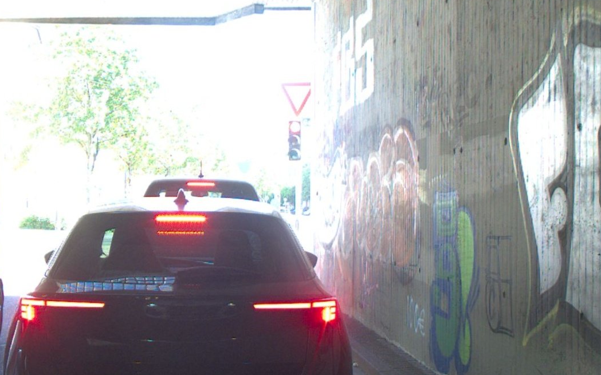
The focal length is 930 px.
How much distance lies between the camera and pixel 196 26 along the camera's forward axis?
57.8 ft

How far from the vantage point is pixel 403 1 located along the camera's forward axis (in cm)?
961

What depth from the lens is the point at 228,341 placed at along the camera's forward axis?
171 inches

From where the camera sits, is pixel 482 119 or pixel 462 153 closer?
pixel 482 119

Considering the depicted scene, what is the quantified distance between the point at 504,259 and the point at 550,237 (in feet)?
2.68

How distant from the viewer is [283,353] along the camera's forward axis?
4304 mm

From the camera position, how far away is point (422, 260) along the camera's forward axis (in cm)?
880

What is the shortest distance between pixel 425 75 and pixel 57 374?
17.4 ft

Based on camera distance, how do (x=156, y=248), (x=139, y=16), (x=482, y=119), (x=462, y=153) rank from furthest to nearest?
(x=139, y=16) → (x=462, y=153) → (x=482, y=119) → (x=156, y=248)

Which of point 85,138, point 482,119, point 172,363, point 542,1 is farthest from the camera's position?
point 85,138

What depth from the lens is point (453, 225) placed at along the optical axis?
308 inches

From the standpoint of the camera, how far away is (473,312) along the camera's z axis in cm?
724

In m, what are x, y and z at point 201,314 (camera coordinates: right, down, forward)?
(-0.45, 0.56, 4.22)

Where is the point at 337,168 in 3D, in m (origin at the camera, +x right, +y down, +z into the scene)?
(0.54, -0.27, 13.62)

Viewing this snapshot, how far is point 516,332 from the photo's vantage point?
20.8 ft

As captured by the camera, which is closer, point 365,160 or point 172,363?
point 172,363

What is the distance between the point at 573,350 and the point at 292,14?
12.4 meters

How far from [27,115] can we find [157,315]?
52.6 m

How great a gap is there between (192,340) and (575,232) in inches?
95.0

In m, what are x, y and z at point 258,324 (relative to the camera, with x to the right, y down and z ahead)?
(-0.20, 0.60, 4.27)

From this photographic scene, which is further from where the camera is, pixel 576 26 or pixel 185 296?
pixel 576 26

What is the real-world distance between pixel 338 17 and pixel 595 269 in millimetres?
8914

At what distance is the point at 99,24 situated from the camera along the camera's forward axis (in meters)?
17.3
